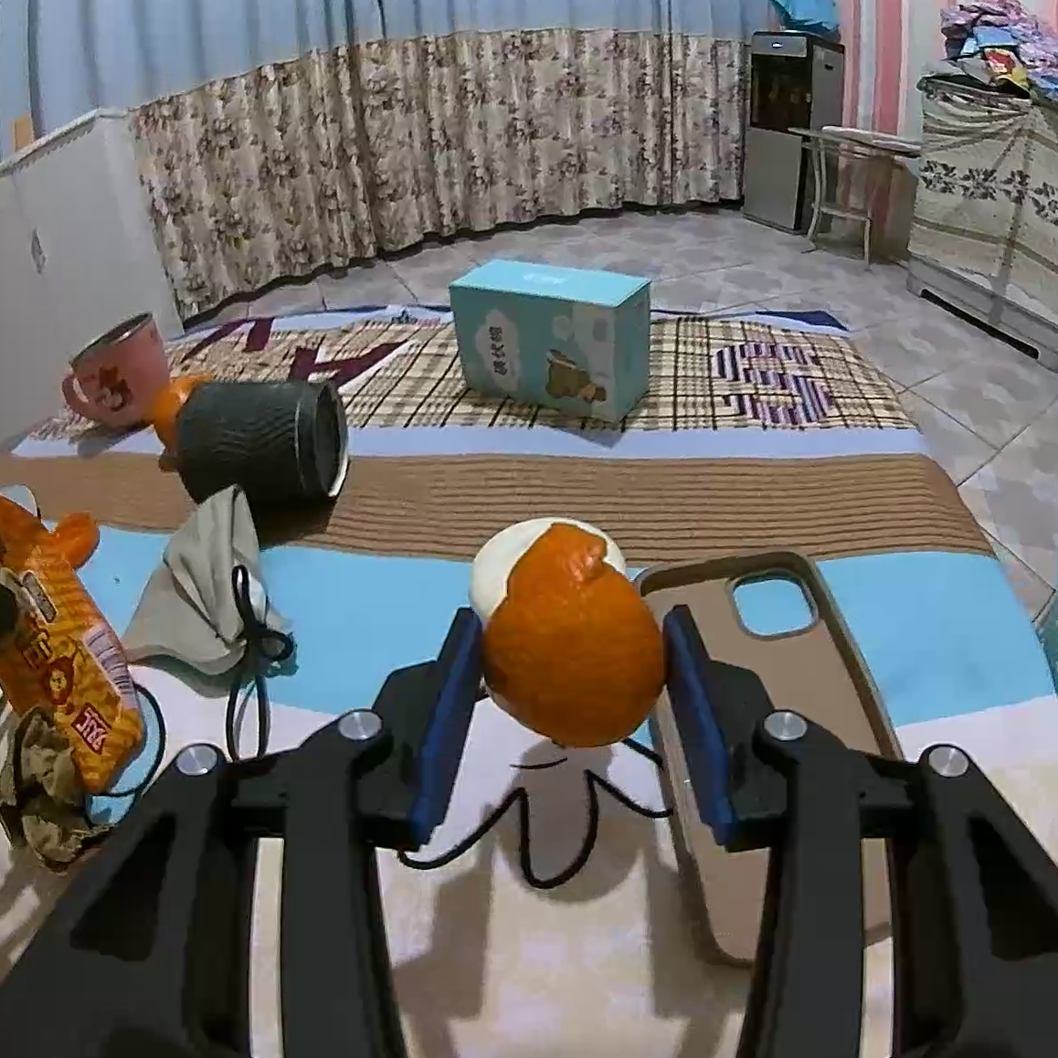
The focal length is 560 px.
Does the orange peel ball near <575, 646> have a width larger than 7 centimeters?
Answer: No
what is distance of the orange peel ball near <575, 646> to the camera
Answer in a sentence.
Answer: In this image, the depth of the orange peel ball near <575, 646> is roughly 9.7 centimeters.
